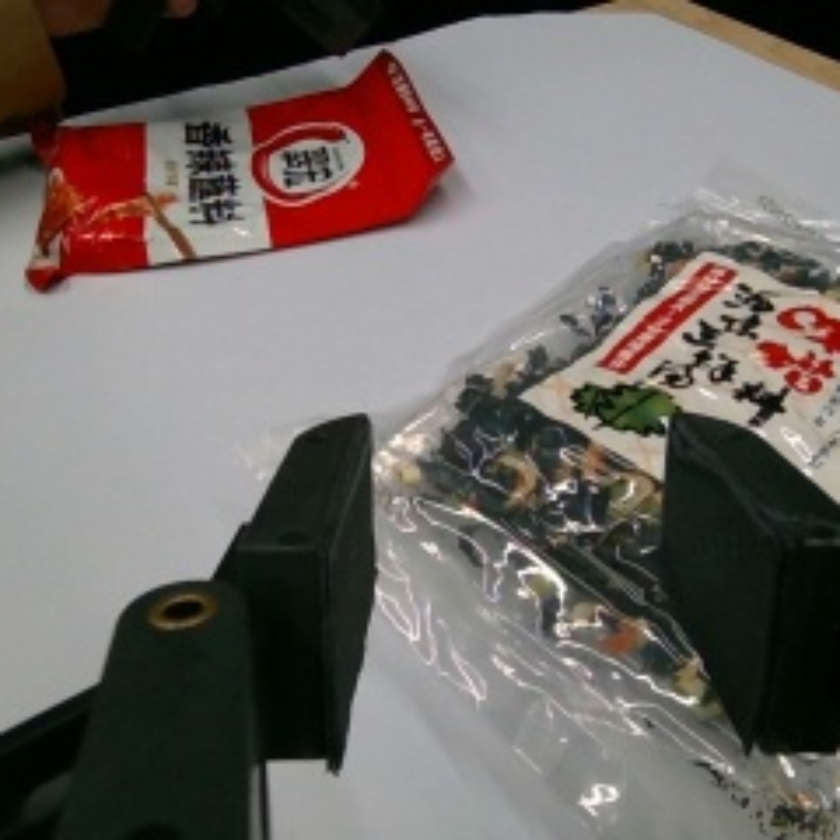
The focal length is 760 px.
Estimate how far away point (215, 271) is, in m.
0.360
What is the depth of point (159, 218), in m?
0.378
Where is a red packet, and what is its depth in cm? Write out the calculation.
Location: (313, 166)
Endpoints: (43, 216), (436, 127)
Span in the image = √((436 - 43)² + (216 - 127)²) = 403 px
Physical span ≈ 20.6 cm
Depth = focal length × physical span / span in the image = 760 × 20.6 / 403 = 38.8 cm
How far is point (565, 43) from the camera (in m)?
0.530
